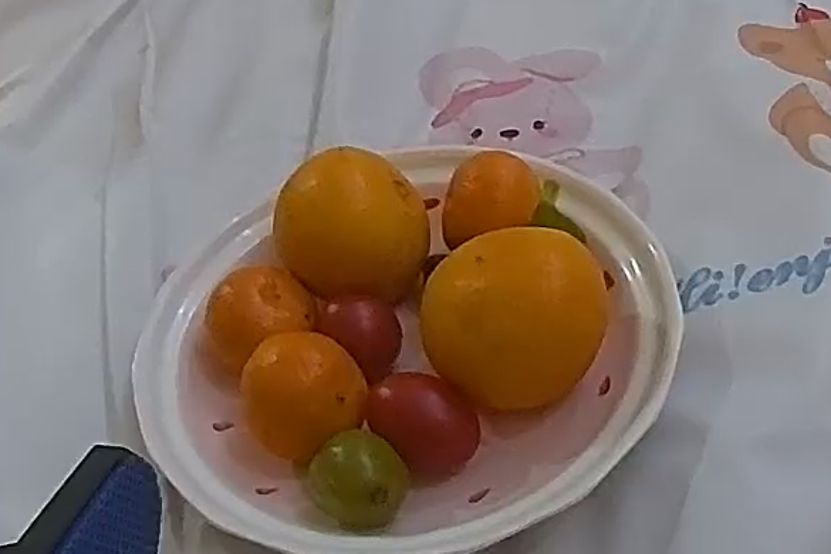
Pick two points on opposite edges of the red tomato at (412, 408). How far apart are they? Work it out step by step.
Actual span ≈ 3.8 cm
Edges: (383, 378), (465, 463)
Apparent span = √((465 − 383)² + (463 − 378)²) = 118 px
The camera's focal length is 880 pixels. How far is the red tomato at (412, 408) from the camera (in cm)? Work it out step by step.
Depth = focal length × actual span ÷ apparent span = 880 × 3.8 ÷ 118 = 28.3 cm
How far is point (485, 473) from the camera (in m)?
0.278
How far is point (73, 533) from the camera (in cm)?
8.6
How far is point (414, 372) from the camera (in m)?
0.286
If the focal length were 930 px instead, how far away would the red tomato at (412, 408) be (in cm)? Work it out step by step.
Depth = focal length × actual span ÷ apparent span = 930 × 3.8 ÷ 118 = 29.9 cm
